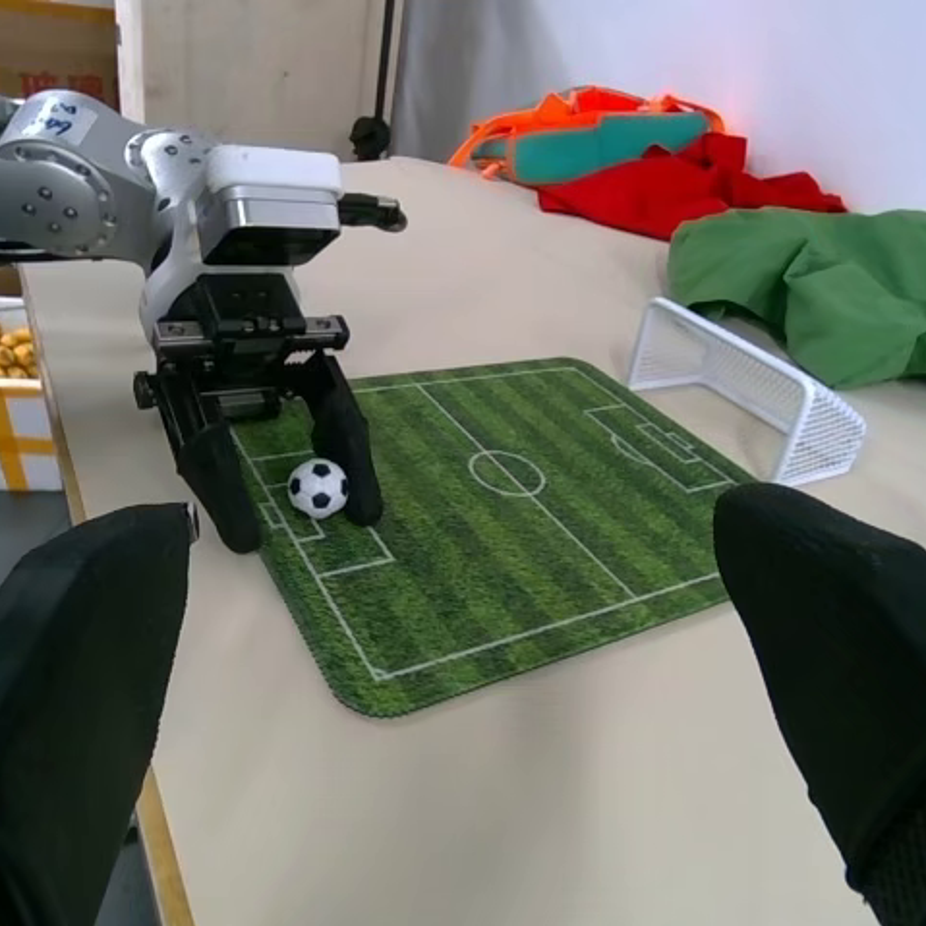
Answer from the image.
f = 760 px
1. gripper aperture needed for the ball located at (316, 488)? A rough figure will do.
Around 2 cm
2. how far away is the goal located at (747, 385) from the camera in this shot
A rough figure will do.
Around 43 cm
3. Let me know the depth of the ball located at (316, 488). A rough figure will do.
Around 29 cm
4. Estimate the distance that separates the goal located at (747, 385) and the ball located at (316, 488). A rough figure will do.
Around 27 cm
